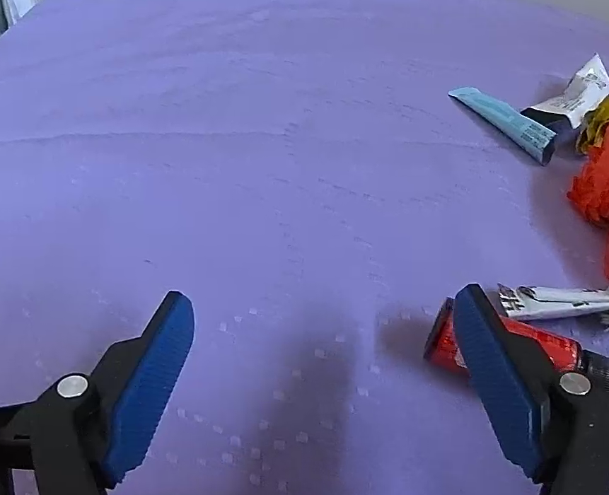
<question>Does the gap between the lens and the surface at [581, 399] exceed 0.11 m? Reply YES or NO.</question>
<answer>NO</answer>
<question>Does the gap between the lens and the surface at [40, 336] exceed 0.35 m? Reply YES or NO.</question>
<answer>NO</answer>
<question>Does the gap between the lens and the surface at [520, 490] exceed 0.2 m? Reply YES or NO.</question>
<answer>NO</answer>
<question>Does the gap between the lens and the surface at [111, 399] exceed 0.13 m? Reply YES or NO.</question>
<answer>NO</answer>
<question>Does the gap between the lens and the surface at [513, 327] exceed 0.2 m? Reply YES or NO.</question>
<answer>NO</answer>
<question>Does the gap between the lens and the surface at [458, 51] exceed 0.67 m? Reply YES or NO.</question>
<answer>NO</answer>
